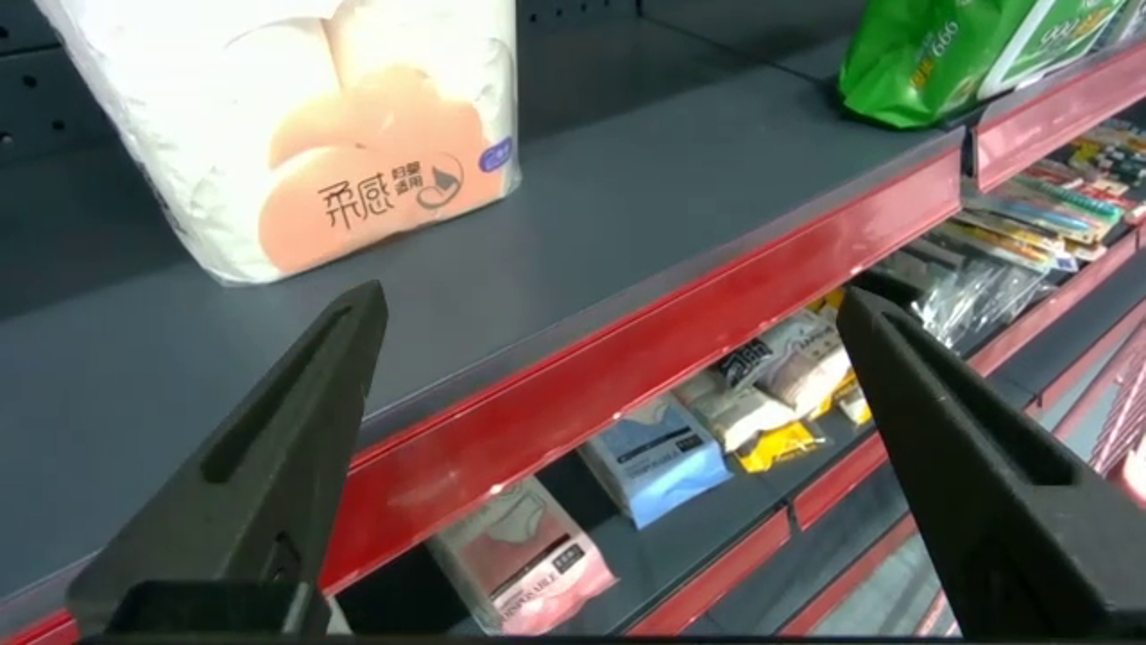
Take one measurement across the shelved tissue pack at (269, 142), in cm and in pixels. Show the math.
True span ≈ 15.6 cm
Endpoints: (124, 142), (514, 142)
Apparent span = 514 - 124 = 390 px
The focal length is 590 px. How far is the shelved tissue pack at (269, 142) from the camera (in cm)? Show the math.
Depth = focal length · true span / apparent span = 590 · 15.6 / 390 = 23.6 cm
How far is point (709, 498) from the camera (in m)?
0.655
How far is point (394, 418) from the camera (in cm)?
20.3
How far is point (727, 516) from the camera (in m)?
0.645
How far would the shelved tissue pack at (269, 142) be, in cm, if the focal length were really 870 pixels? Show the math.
Depth = focal length · true span / apparent span = 870 · 15.6 / 390 = 34.8 cm
